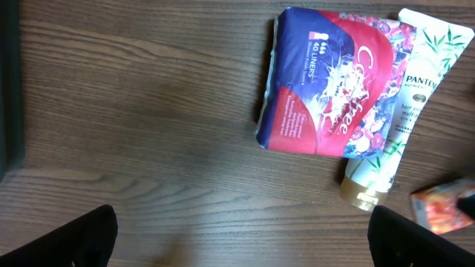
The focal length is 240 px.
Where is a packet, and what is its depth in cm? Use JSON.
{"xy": [342, 52], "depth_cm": 20.8}
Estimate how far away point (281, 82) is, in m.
0.217
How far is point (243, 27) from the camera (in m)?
0.256
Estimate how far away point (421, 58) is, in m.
0.231
